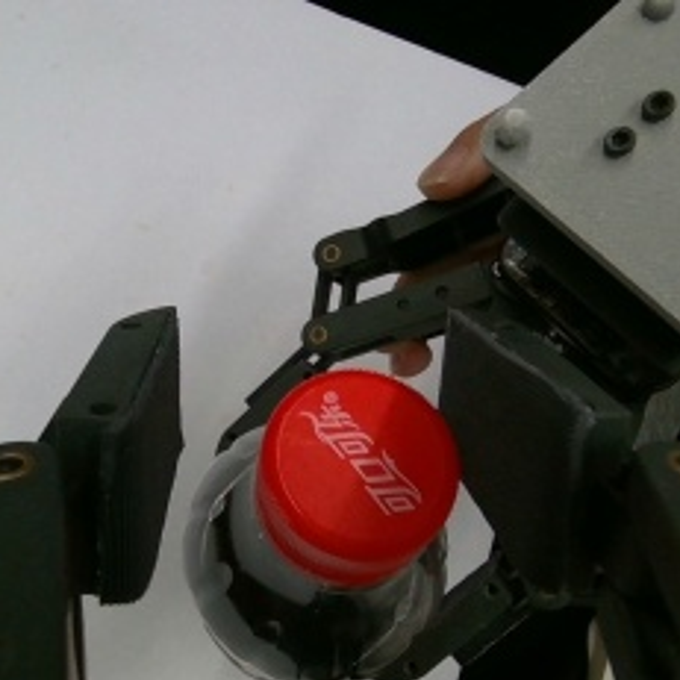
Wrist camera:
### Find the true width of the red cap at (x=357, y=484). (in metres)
0.032 metres

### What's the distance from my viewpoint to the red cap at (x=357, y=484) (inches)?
4.1 inches

